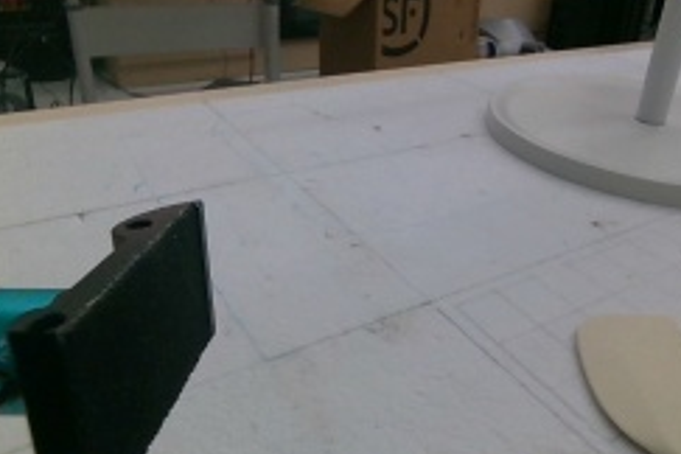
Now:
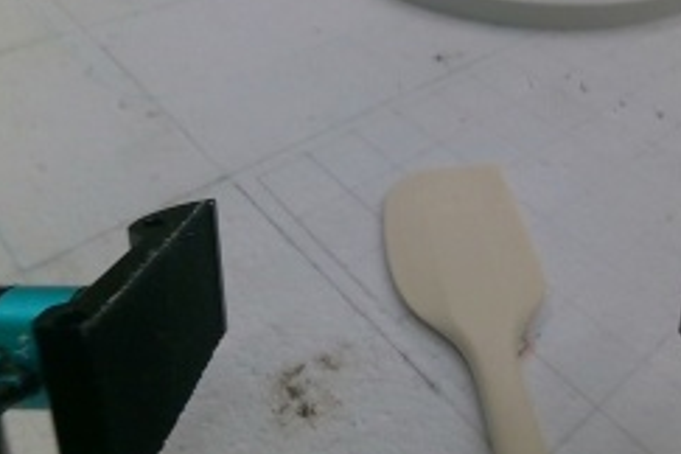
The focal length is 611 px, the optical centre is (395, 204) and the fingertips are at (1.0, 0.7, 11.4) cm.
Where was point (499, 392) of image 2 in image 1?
out of view
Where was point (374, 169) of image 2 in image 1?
[558, 310]
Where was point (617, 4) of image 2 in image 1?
out of view
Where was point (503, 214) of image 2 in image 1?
out of view
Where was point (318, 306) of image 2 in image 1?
[533, 420]
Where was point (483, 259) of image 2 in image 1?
[678, 394]
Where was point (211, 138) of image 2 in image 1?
[409, 270]
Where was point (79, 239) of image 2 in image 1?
[311, 339]
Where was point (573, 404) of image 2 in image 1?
out of view
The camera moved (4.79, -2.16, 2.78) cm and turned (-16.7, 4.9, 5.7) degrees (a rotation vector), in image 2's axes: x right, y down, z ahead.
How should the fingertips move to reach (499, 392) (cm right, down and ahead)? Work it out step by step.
In image 1: out of view, so can't triangulate
Estimated depth ≈ 14.3 cm
Right of the camera = (x - centre x) · depth / focal length = (499 - 395) · 14.3 / 611 = 2.4 cm
Down from the camera = (y - centre y) · depth / focal length = (392 - 204) · 14.3 / 611 = 4.4 cm
From the fingertips = (right, down, depth) - fingertips = (2.4, 4.4, 14.3) - (1.0, 0.7, 11.4) = (1.4, 3.7, 2.9) cm
Is that point where the fingertips would close? no
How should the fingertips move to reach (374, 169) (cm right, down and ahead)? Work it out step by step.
In image 1: (558, 310)
Lens distortion: small
Corrected for the turn = (558, 310) rotated by (16.7, -4.9, -5.7) degrees = (503, 117)
Shift in x = 503 - 374 = 129 px
Pixels from centre = 503 - 395 = 108 px
Depth = (focal length · move right - pixels from centre · move ahead) / shift = (611 · 4.79 - 108 · 2.78) / 129 = (2926.69 - 300.24) / 129 = 2626.45 / 129 = 20.4 cm
Right of the camera = (x - centre x) · depth / focal length = (374 - 395) · 20.4 / 611 = -0.7 cm
Down from the camera = (y - centre y) · depth / focal length = (169 - 204) · 20.4 / 611 = -1.2 cm
From the fingertips = (right, down, depth) - fingertips = (-0.7, -1.2, 20.4) - (1.0, 0.7, 11.4) = (-1.7, -1.9, 9.0) cm
Is that point where the fingertips would close? no
